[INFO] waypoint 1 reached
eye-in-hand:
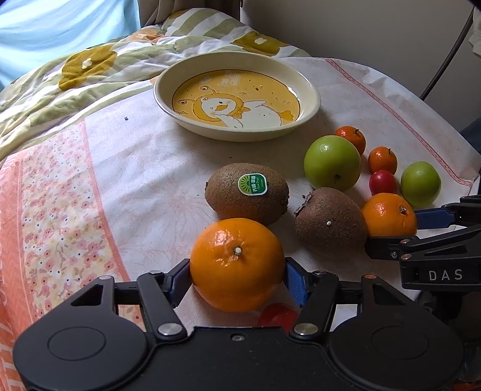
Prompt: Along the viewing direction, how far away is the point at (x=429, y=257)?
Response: ~8.5 cm

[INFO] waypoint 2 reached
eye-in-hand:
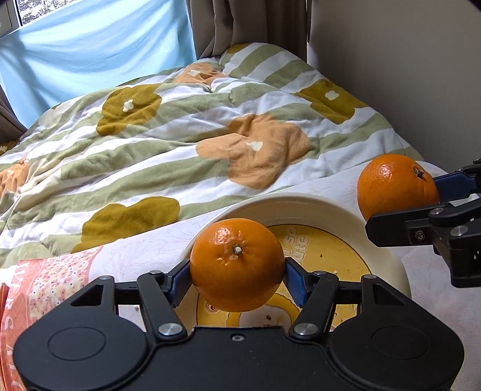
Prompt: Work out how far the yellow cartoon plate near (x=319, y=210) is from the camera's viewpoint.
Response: ~20.6 cm

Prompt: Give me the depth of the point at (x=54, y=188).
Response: ~51.8 cm

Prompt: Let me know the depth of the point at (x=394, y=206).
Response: ~10.3 cm

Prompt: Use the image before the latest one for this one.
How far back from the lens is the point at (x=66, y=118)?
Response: ~52.8 cm

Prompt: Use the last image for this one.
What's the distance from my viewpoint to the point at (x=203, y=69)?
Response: ~89.0 cm

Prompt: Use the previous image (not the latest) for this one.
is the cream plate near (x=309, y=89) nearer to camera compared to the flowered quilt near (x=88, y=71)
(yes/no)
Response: Yes

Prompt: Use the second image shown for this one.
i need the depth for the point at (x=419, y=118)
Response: ~62.9 cm

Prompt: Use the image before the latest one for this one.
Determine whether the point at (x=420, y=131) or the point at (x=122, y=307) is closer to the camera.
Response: The point at (x=122, y=307)

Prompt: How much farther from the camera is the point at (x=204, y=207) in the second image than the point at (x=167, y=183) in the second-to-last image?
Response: 25.1 cm

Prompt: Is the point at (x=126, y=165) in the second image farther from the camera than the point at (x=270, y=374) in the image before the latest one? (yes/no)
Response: Yes

